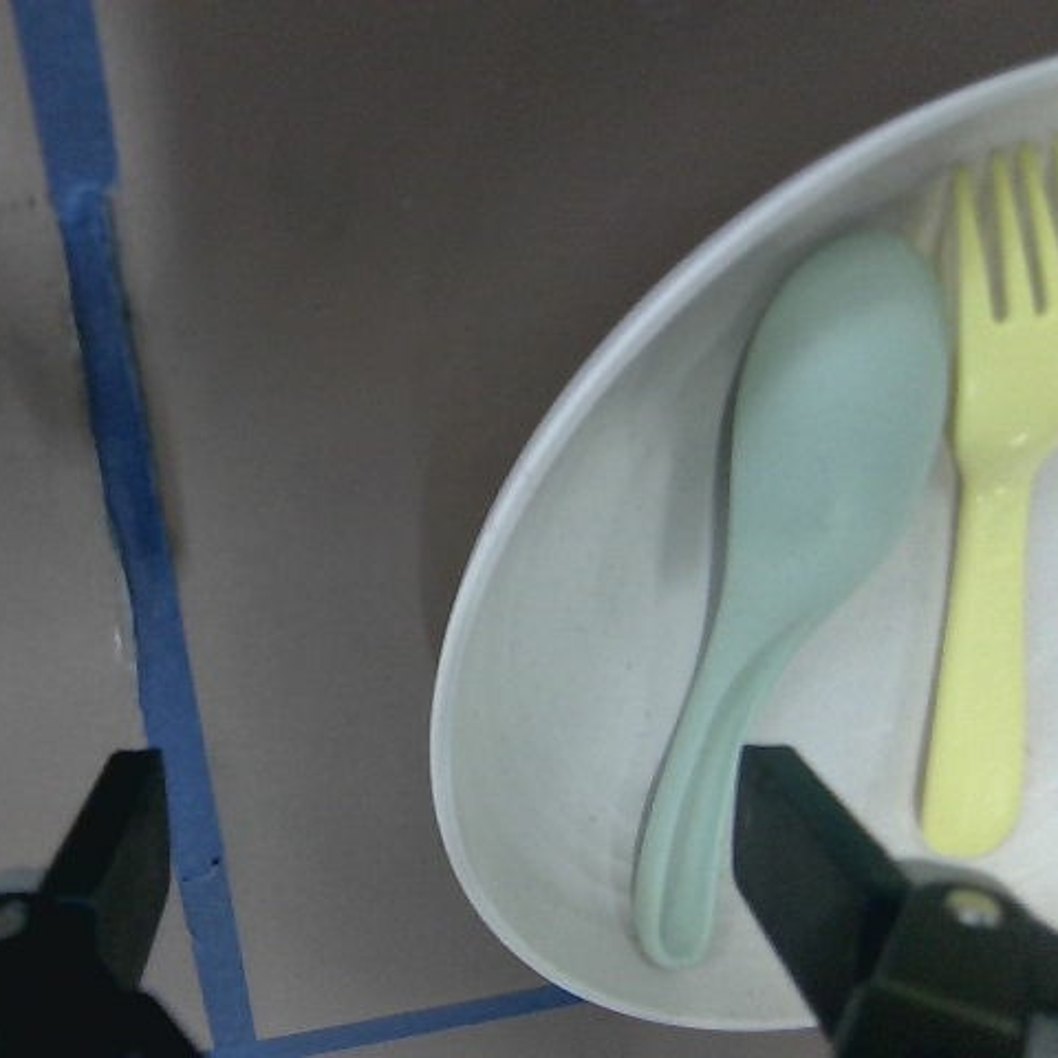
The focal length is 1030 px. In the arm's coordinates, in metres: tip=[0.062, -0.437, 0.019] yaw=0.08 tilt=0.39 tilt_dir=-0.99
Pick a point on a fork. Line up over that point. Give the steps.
Fork: at (1008, 424)
Going straight down, the gripper lands at: (440, 742)
Offset right in the image ≈ 0.098 m
Offset up in the image ≈ 0.040 m
Image right, in the arm's axes = (cos(yaw), sin(yaw)) = (cos(0.08), sin(0.08)) = (0.997, 0.080)
Image up, in the arm's axes = (-sin(yaw), cos(yaw)) = (-0.080, 0.997)
Move = offset right * image right + offset up * image up = 0.098 * (0.997, 0.080) + 0.040 * (-0.080, 0.997) = (0.095, 0.048) m
Goal = tip + move = (0.062, -0.437) + (0.095, 0.048) = (0.157, -0.389) m
Distance to move = sqrt(0.095^2 + 0.048^2) = 0.106 m
Already lined up (within 0.02 m)? 0.106 >= 0.02, so no
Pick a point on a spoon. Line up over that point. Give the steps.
Spoon: at (840, 395)
Going straight down, the gripper lands at: (440, 742)
Offset right in the image ≈ 0.066 m
Offset up in the image ≈ 0.048 m
Image right, in the arm's axes = (cos(yaw), sin(yaw)) = (cos(0.08), sin(0.08)) = (0.997, 0.080)
Image up, in the arm's axes = (-sin(yaw), cos(yaw)) = (-0.080, 0.997)
Move = offset right * image right + offset up * image up = 0.066 * (0.997, 0.080) + 0.048 * (-0.080, 0.997) = (0.062, 0.053) m
Goal = tip + move = (0.062, -0.437) + (0.062, 0.053) = (0.124, -0.384) m
Distance to move = sqrt(0.062^2 + 0.053^2) = 0.082 m
Already lined up (within 0.02 m)? 0.082 >= 0.02, so no
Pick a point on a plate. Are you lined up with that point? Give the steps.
Plate: at (571, 644)
Going straight down, the gripper lands at: (440, 742)
Offset right in the image ≈ 0.033 m
Offset up in the image ≈ -0.007 m, after correcting for the viewing angle (in raw pixels, the point is above the landing spot)
Image right, in the arm's axes = (cos(yaw), sin(yaw)) = (cos(0.08), sin(0.08)) = (0.997, 0.080)
Image up, in the arm's axes = (-sin(yaw), cos(yaw)) = (-0.080, 0.997)
Move = offset right * image right + offset up * image up = 0.033 * (0.997, 0.080) + (-0.007) * (-0.080, 0.997) = (0.033, -0.004) m
Goal = tip + move = (0.062, -0.437) + (0.033, -0.004) = (0.095, -0.441) m
Distance to move = sqrt(0.033^2 + (-0.004)^2) = 0.033 m
Lined up (within 0.02 m)? 0.033 >= 0.02, so no
